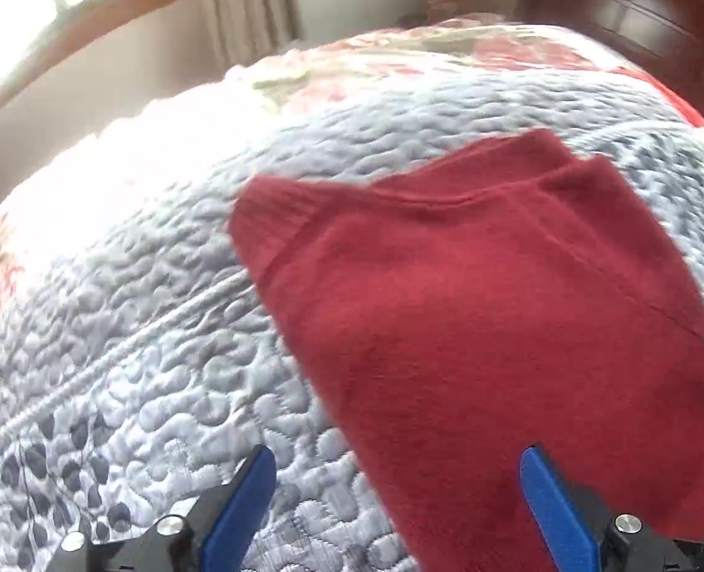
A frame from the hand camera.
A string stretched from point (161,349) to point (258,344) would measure 6.7 cm.
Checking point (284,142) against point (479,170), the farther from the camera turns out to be point (284,142).
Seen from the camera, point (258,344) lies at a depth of 20.0 cm.
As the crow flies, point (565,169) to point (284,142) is 20.1 cm.
